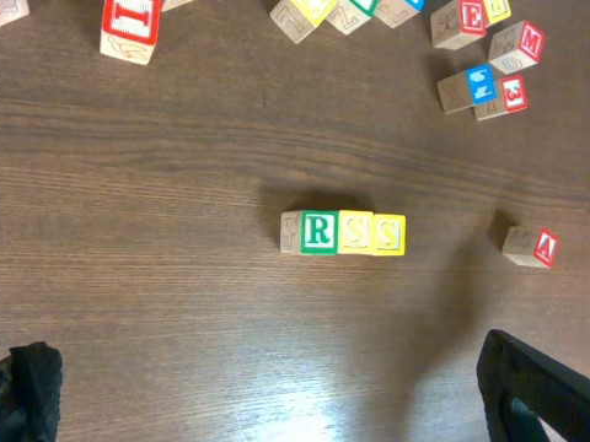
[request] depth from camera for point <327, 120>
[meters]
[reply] 0.320
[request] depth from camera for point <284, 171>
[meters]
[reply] 0.301
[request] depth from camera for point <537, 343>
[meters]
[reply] 0.440
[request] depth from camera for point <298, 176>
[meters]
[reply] 0.306
